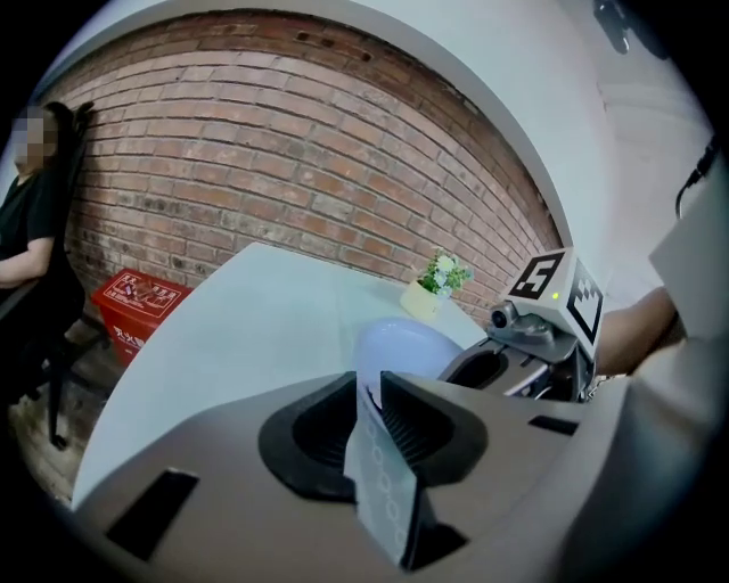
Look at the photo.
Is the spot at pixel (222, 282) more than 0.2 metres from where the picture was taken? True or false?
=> True.
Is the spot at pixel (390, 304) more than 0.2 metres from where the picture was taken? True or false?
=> True.
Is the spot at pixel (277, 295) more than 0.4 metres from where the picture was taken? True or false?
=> False.
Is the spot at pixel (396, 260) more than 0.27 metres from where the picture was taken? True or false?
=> True.
